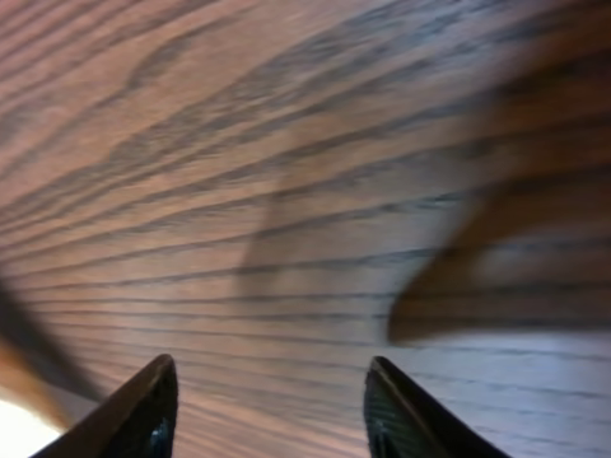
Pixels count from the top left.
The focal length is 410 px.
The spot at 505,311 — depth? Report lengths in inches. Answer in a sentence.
The camera sees the spot at 505,311 at a depth of 3.4 in.

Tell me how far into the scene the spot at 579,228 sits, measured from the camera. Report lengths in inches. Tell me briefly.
The depth of the spot at 579,228 is 2.9 in.

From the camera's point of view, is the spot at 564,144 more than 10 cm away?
no

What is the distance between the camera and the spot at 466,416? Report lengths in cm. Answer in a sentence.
The distance from the camera to the spot at 466,416 is 10.6 cm.

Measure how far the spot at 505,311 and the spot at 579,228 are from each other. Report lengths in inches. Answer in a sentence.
The segment joining the spot at 505,311 and the spot at 579,228 has a length of 0.9 in.

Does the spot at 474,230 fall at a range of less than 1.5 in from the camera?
no

